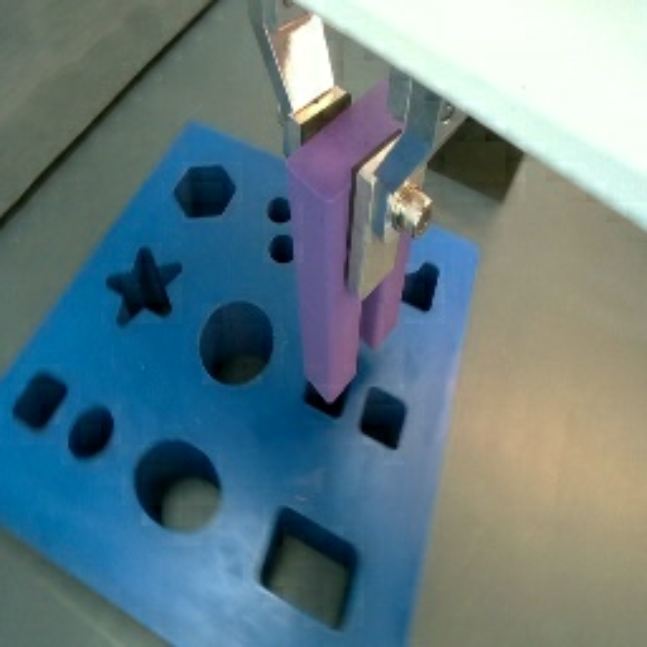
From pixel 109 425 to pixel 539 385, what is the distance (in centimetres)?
28.5

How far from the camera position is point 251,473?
0.650ft

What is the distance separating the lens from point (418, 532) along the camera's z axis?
0.626 ft

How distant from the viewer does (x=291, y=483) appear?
0.647ft

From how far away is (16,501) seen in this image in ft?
0.612

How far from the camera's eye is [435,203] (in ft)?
1.169

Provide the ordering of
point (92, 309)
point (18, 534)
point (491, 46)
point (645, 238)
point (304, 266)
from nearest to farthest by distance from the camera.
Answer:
point (491, 46) < point (304, 266) < point (18, 534) < point (92, 309) < point (645, 238)

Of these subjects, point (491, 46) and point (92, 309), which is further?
point (92, 309)

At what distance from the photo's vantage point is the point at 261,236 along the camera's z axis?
263 mm

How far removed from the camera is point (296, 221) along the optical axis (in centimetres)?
14.0

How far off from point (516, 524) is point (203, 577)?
187mm

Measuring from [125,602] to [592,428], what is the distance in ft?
0.973

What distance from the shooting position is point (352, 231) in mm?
136

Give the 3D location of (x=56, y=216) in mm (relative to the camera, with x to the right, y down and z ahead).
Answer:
(-215, -69, 325)

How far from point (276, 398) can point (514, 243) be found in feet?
0.804

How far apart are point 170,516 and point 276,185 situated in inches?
6.99

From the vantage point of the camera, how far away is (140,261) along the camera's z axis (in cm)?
25.4

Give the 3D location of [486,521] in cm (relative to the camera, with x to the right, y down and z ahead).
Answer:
(10.6, 9.1, 24.3)

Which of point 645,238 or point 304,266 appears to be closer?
point 304,266

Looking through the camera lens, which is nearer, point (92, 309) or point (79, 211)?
point (92, 309)

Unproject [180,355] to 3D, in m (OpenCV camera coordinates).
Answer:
(-0.076, 0.012, 0.223)

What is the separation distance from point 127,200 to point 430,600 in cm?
32.1

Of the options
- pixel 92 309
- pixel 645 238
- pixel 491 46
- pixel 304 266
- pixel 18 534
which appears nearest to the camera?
pixel 491 46
